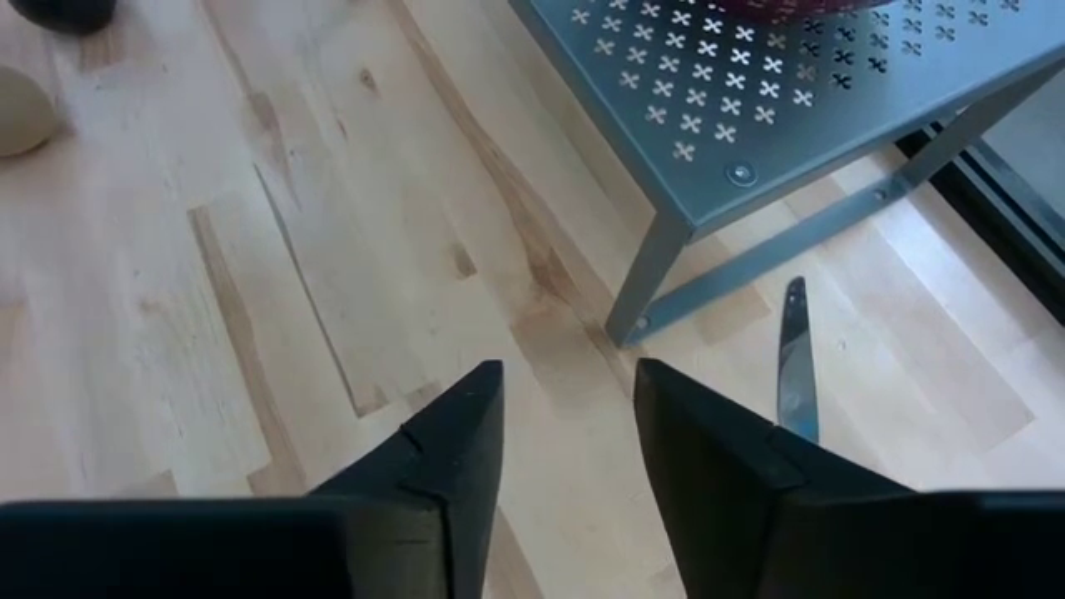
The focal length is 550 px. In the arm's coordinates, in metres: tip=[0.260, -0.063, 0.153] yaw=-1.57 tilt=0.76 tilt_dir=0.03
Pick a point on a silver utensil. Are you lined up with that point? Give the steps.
Silver utensil: pixel (794, 360)
Going straight down, the gripper lands at: (559, 470)
Error right in the image ≈ 0.124 m
Error up in the image ≈ 0.056 m
Image right, in the arm's axes = (cos(yaw), sin(yaw)) = (cos(-1.57), sin(-1.57)) = (0.001, -1.000)
Image up, in the arm's axes = (-sin(yaw), cos(yaw)) = (1.000, 0.001)
Move = error right × image right + error up × image up = 0.124 × (0.001, -1.000) + 0.056 × (1.000, 0.001) = (0.056, -0.124) m
New position = tip + move = (0.260, -0.063) + (0.056, -0.124) = (0.316, -0.187) m
Length of the move = √(0.056² + (-0.124)²) = 0.136 m
Lined up (within 0.02 m)? 0.136 ≥ 0.02, so no
